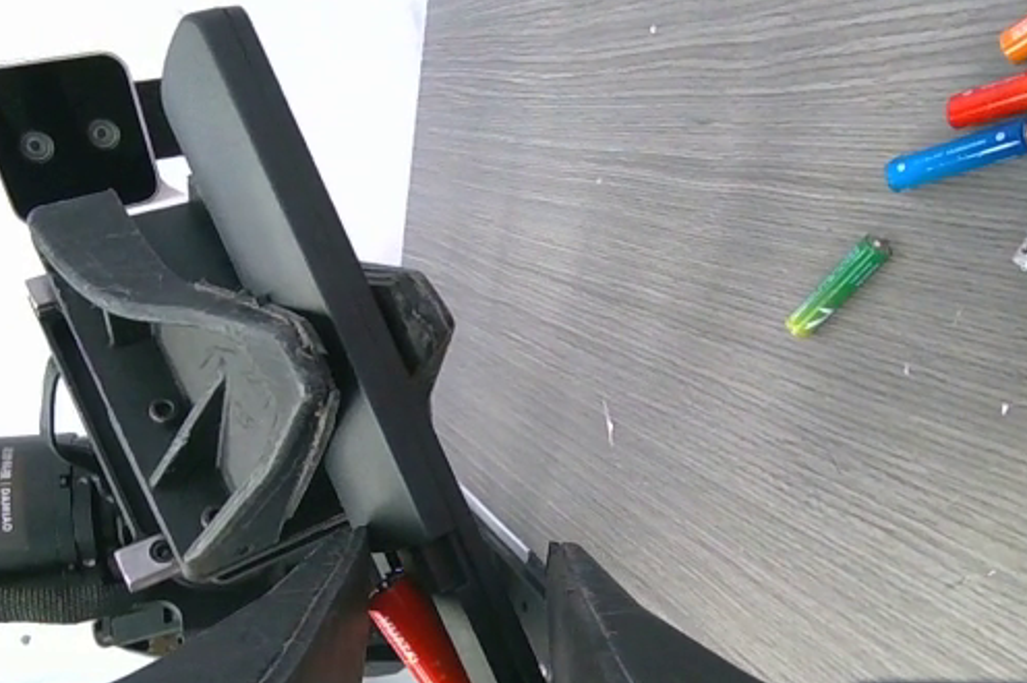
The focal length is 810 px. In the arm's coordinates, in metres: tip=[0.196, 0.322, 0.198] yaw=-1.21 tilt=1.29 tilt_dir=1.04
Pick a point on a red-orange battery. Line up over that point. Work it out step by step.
Red-orange battery: pixel (408, 617)
Spot straight below the gripper: (458, 554)
Error right in the image ~ -0.001 m
Error up in the image ~ -0.011 m
Image right, in the arm's axes = (cos(yaw), sin(yaw)) = (cos(-1.21), sin(-1.21)) = (0.353, -0.936)
Image up, in the arm's axes = (-sin(yaw), cos(yaw)) = (0.936, 0.353)
Move = error right * image right + error up * image up = -0.001 * (0.353, -0.936) + (-0.011) * (0.936, 0.353) = (-0.011, -0.003) m
Target = tip + move = (0.196, 0.322) + (-0.011, -0.003) = (0.185, 0.319) m
Distance to move = sqrt((-0.011)**2 + (-0.003)**2) = 0.011 m
Lined up before moving (within 0.02 m)? 0.011 < 0.02, so yes
